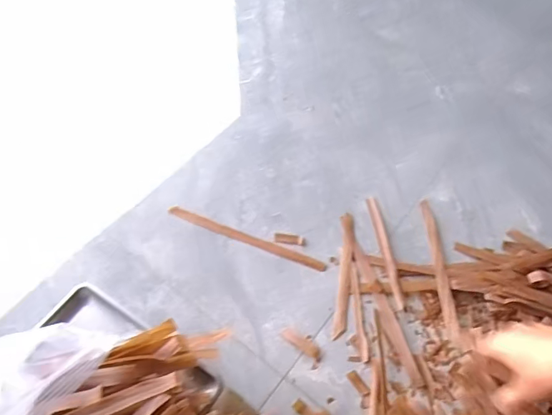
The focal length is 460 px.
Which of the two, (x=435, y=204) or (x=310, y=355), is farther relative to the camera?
(x=435, y=204)

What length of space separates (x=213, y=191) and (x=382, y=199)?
0.31 metres

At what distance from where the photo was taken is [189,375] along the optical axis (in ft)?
1.87

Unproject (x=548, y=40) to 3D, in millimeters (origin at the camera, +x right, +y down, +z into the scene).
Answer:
(650, -397, 1105)

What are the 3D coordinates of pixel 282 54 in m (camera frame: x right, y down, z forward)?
(0.015, -0.354, 1.069)

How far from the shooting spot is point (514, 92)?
1006 millimetres

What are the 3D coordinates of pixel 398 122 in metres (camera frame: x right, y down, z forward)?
(0.251, -0.176, 0.954)

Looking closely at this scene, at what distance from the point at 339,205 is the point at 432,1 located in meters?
0.67

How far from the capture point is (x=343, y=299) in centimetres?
73.2

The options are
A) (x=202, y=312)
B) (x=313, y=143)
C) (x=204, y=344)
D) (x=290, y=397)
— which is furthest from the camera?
(x=313, y=143)

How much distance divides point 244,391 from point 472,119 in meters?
0.69

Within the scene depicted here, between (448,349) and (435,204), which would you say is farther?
(435,204)

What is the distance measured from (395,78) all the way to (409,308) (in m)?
0.53

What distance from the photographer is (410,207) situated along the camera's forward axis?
0.83 metres

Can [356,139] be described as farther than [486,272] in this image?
Yes

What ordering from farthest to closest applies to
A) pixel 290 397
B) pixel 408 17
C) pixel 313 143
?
pixel 408 17, pixel 313 143, pixel 290 397

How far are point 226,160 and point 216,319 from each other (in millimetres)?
310

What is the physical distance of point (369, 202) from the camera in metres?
0.84

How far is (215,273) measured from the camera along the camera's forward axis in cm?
76.2

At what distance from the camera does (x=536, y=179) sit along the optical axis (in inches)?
34.05

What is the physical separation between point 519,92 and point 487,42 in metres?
0.17

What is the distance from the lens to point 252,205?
826mm

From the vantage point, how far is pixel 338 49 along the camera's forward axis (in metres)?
1.07
